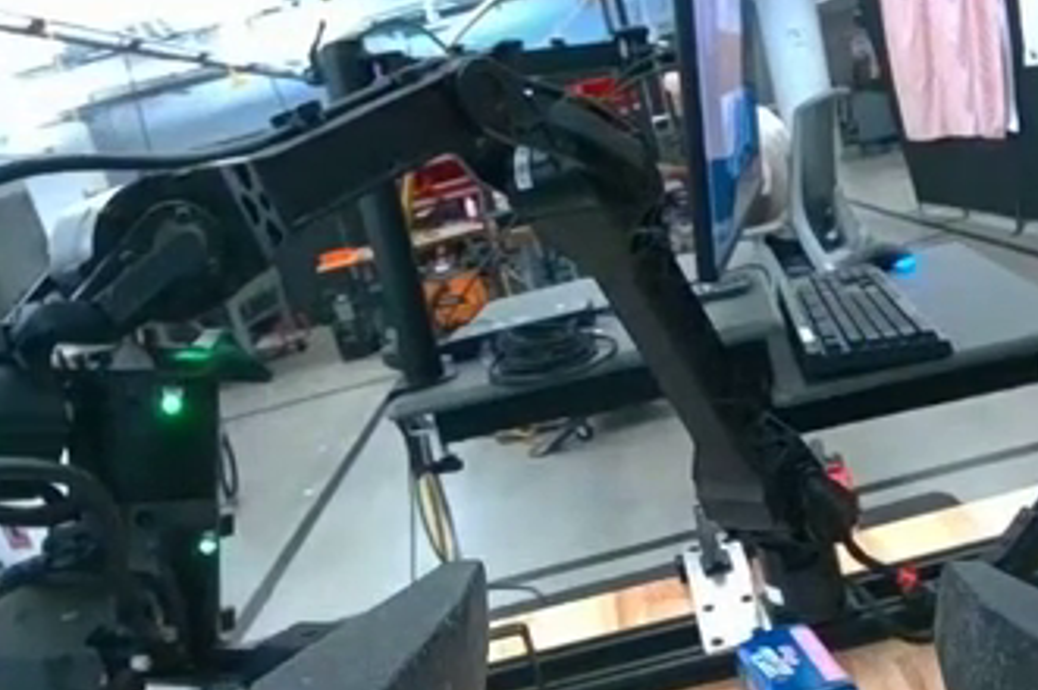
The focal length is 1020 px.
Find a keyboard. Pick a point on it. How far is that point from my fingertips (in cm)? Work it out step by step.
Where the fingertips would meet: at (717, 604), depth ≈ 11.0 cm
Keyboard: at (860, 334), depth ≈ 113.5 cm
Forward = object depth − fingertip depth = 113.5 − 11.0 = 102.5 cm
Right of the fingertips ≈ 25.5 cm
Down from the fingertips ≈ -12.2 cm
Straight-line distance = √(forward² + right² + down²) = √(102.5² + 25.5² + (-12.2)²) = 106.3 cm
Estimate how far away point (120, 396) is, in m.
0.391
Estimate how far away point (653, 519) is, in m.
3.226
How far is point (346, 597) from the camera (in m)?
3.267
